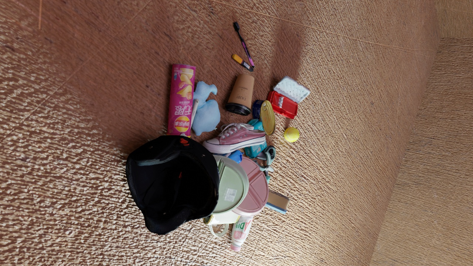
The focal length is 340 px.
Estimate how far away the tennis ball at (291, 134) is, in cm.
146.4
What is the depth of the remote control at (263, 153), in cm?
138.5
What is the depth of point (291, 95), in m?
1.37
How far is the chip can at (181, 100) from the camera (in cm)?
99.6
